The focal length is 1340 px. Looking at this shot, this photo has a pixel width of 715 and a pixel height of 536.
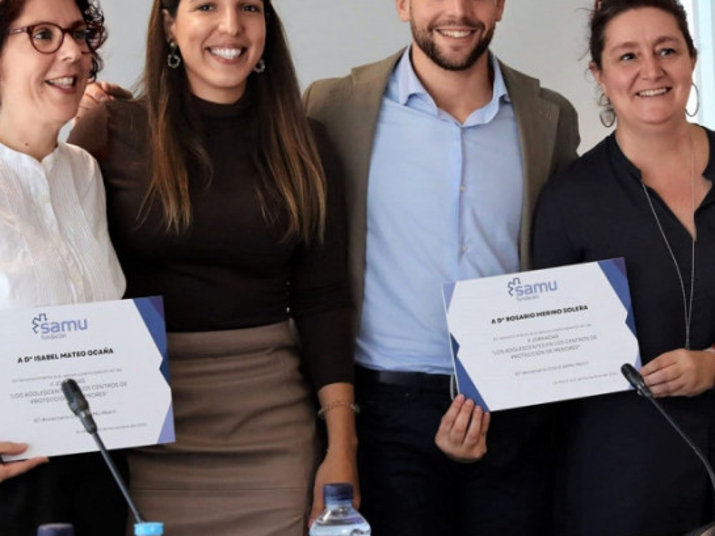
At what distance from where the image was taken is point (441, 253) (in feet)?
9.90

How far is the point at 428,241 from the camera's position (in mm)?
3028

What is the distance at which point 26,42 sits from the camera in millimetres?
2512

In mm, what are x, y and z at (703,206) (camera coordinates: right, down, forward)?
(754, -134, 2908)

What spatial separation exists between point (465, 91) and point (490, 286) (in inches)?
23.8

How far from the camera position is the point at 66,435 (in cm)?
231

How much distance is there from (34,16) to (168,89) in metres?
0.38

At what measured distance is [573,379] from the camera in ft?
8.86

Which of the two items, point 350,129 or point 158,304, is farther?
point 350,129

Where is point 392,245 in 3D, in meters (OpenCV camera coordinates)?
(0.08, -0.05, 3.04)

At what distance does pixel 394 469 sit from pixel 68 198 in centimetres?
93

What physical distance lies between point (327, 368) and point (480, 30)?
86 centimetres

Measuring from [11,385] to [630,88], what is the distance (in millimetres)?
1504

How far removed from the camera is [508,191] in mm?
3084

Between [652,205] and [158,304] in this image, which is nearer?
[158,304]

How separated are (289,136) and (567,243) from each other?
656mm

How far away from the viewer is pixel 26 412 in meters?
2.30

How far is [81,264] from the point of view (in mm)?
2497

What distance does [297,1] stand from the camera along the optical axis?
444 centimetres

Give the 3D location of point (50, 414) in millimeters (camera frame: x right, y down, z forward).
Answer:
(-524, 251, 2305)
